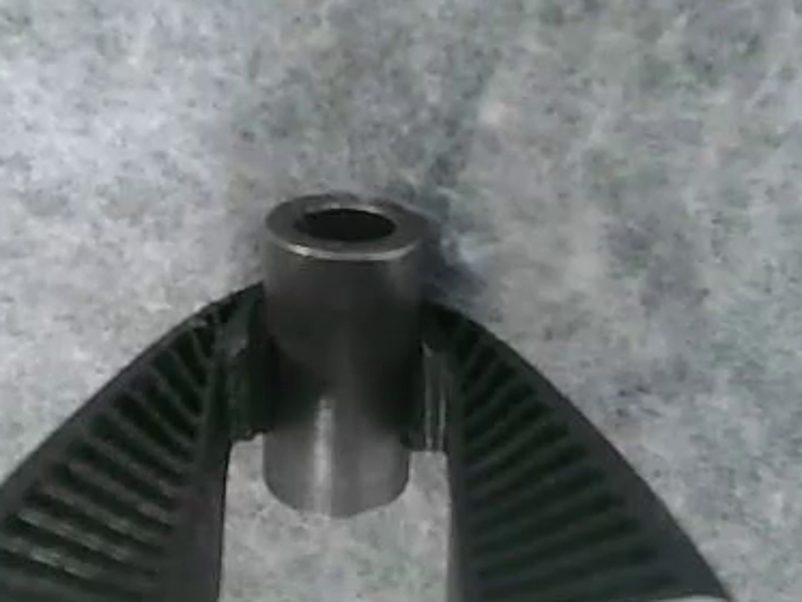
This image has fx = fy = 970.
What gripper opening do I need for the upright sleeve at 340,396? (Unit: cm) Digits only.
1.7
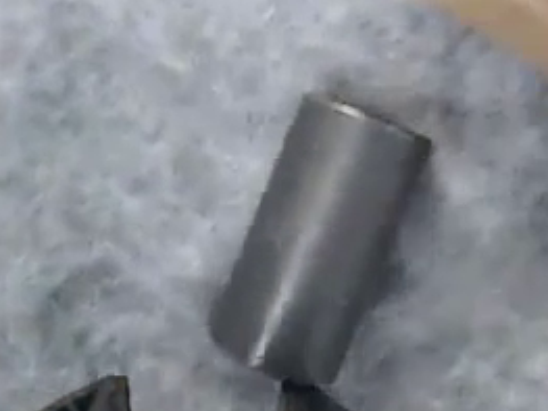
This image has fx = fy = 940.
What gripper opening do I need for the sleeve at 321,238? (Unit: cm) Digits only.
2.0
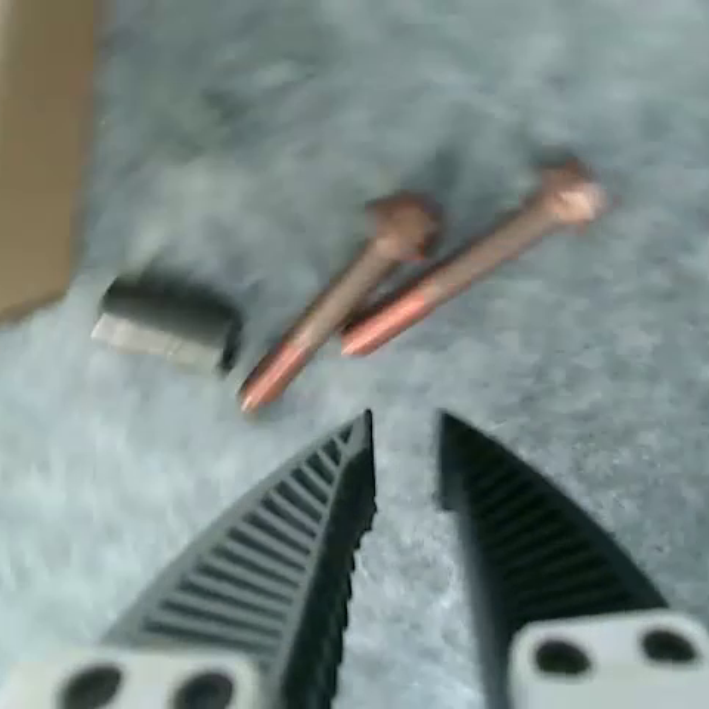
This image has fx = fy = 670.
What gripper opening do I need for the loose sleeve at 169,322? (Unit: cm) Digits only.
2.1
